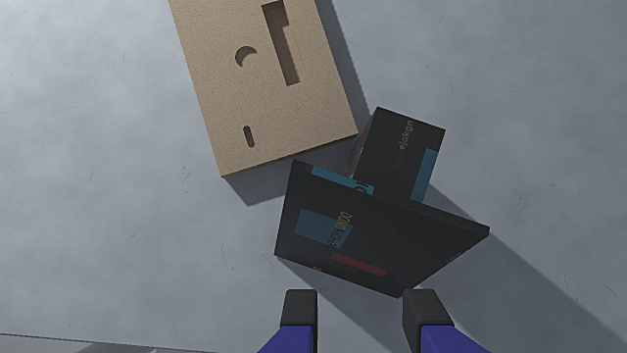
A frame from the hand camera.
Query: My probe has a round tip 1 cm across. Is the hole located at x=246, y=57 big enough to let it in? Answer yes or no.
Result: Yes.
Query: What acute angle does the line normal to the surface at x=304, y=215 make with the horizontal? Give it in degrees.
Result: 24
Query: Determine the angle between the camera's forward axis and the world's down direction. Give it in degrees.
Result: 6
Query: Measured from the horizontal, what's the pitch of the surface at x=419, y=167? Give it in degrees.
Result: 0
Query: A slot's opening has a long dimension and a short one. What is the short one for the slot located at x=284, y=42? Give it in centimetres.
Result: 2
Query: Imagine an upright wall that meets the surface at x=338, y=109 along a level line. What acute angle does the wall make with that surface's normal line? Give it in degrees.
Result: 0
